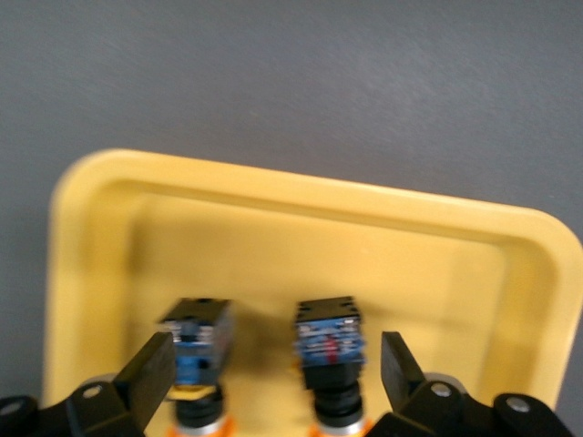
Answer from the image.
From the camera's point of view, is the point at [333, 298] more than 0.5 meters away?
No
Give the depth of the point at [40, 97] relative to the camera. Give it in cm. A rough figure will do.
20 centimeters
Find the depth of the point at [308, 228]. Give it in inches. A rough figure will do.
8 inches
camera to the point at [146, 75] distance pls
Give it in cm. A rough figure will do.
19 centimeters
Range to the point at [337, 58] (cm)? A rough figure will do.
19 centimeters
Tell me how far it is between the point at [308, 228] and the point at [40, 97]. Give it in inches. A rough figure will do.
7 inches
